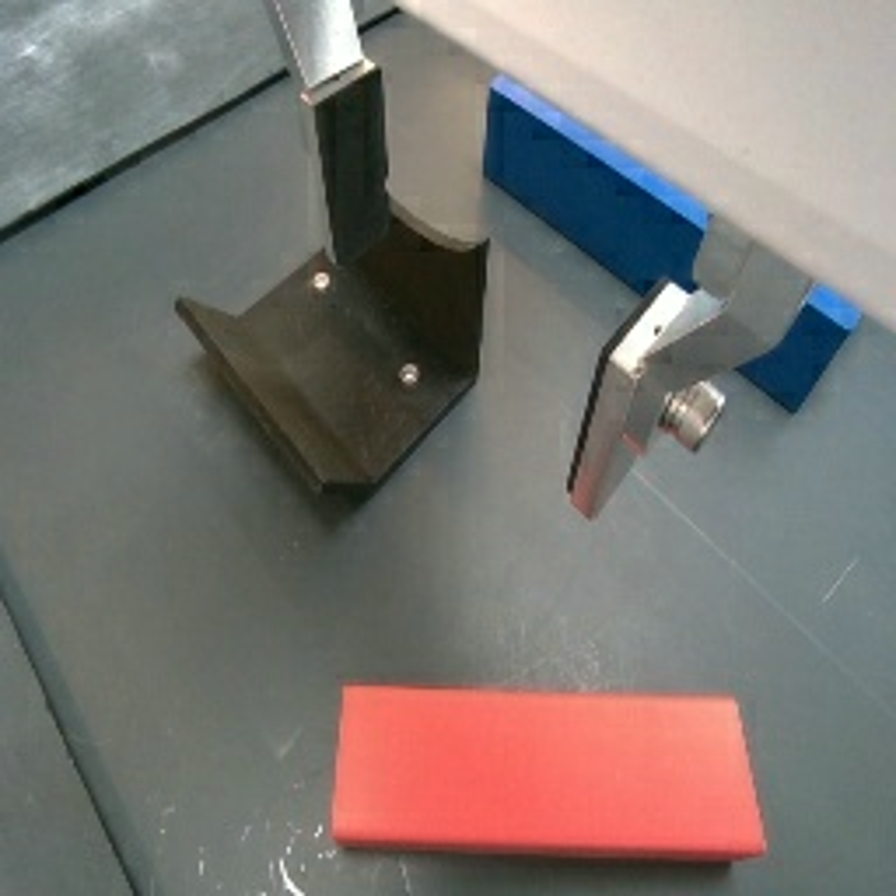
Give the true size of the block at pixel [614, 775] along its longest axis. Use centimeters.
14.8
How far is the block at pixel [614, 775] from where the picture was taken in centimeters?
19.5
